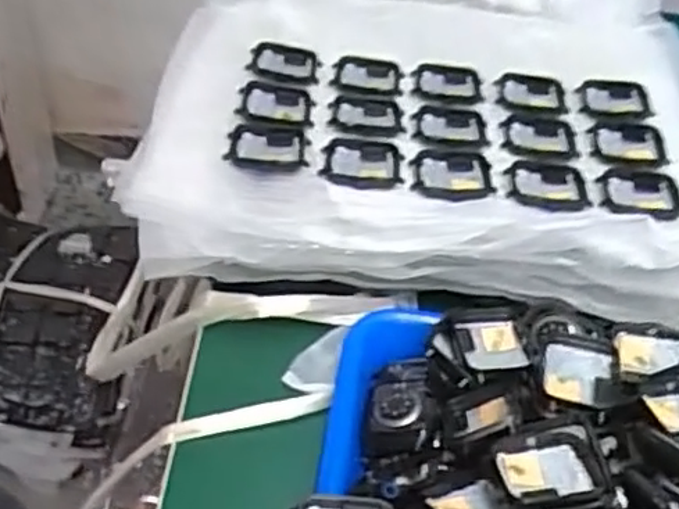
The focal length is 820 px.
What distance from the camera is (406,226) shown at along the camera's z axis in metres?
0.441

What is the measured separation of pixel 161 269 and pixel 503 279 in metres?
0.195

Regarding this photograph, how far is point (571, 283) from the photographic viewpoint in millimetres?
464

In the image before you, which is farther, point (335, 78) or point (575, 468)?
point (335, 78)

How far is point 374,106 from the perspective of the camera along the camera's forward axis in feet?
1.738

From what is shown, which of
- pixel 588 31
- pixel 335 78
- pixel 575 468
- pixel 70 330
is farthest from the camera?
pixel 70 330

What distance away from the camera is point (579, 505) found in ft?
1.117

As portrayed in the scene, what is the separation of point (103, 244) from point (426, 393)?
0.911 metres

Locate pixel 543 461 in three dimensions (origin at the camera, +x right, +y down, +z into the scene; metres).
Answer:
(0.091, 0.092, 0.365)

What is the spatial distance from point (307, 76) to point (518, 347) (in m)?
0.241

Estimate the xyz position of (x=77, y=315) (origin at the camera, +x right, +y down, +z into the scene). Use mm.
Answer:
(-362, 84, 1119)

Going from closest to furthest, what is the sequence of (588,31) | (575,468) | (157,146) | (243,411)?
(575,468)
(243,411)
(157,146)
(588,31)

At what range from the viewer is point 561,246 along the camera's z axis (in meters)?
0.440

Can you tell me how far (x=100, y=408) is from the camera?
1.060m

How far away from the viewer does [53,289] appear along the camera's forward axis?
1.141 m

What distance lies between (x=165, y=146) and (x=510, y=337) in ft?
0.735

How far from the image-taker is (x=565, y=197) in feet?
1.576

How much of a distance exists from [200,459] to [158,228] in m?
0.130

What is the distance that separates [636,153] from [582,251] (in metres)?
0.109

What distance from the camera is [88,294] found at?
45.74 inches

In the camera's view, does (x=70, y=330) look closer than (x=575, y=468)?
No

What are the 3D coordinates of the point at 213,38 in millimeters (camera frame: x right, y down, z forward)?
(-90, -154, 579)

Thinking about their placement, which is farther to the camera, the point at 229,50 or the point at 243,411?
the point at 229,50
